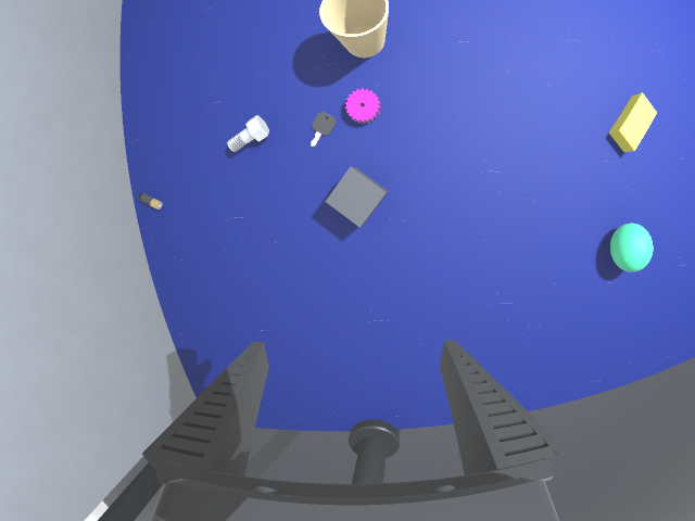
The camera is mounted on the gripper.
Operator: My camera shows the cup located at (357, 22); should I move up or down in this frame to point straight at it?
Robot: up
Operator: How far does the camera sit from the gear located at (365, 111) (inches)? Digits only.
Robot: 14.5
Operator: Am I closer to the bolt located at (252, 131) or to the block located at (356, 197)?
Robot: block
